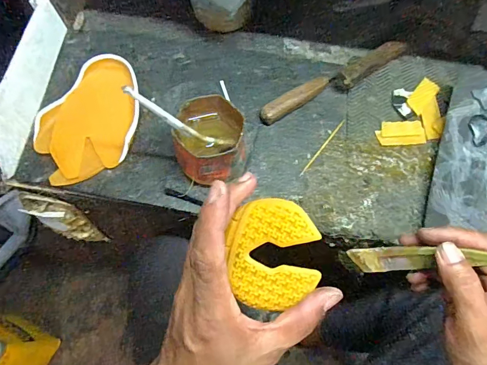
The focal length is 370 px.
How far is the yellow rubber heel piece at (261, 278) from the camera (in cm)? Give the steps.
Edges: (273, 198), (273, 311)
Real size ≈ 8.3 cm
Size in the image = 311 − 198 = 113 px
Distance = focal length × real size / size in the image = 370 × 8.3 / 113 = 27.2 cm
